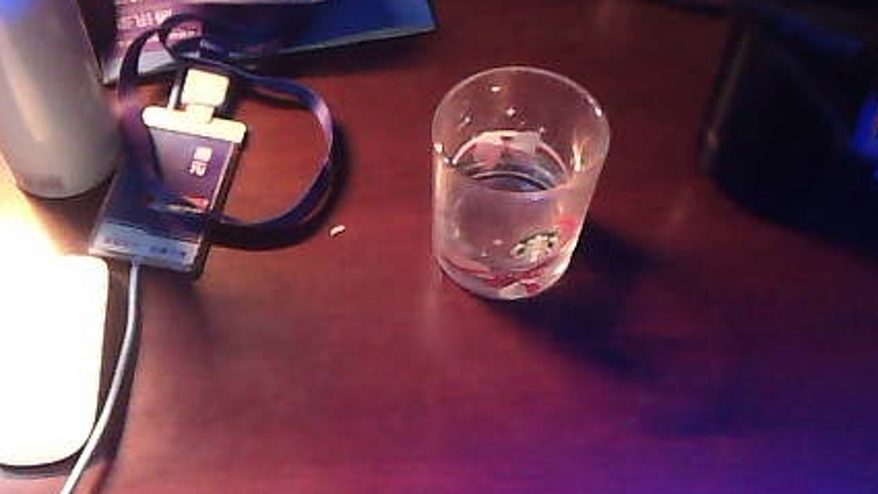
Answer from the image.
**Length of the cup at [521, 137] (longest side)? In inches, please.**
4.5 in

**Before I do anything, I need to know how wide the cup at [521, 137] is. In inches, please.**
2.8 in

**How far is the cup at [521, 137] from me, looking through this camera? In inches, please.**
18.0 in

